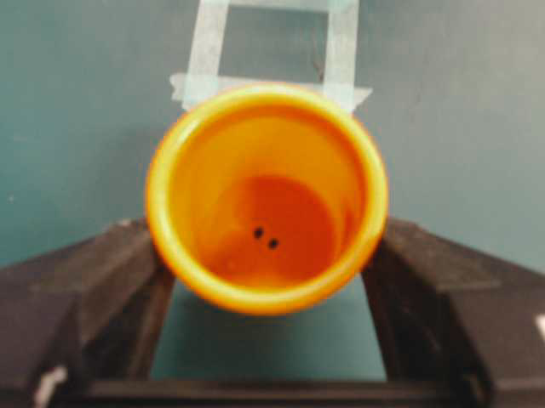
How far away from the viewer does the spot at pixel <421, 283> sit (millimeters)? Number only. 107
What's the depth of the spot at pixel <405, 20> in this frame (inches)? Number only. 8.4
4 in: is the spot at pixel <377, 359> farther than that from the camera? yes
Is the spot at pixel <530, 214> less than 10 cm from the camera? no
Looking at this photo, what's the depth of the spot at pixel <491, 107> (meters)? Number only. 0.199
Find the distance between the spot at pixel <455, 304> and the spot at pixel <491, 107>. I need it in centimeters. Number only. 12.6
